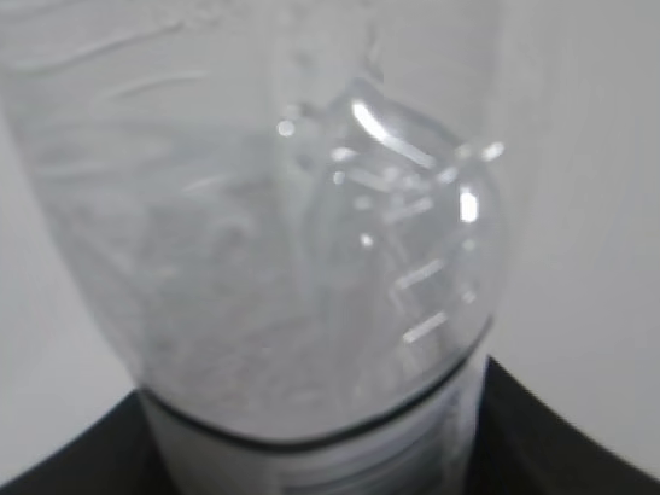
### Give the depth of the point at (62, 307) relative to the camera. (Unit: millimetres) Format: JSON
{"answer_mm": 364}

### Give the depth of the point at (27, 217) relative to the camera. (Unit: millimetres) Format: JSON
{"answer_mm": 338}

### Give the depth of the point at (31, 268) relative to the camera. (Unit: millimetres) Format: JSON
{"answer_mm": 339}

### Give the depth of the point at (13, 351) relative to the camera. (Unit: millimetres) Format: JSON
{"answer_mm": 322}

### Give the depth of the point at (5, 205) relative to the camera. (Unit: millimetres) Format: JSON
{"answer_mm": 321}

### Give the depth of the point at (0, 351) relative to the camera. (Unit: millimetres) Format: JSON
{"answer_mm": 312}

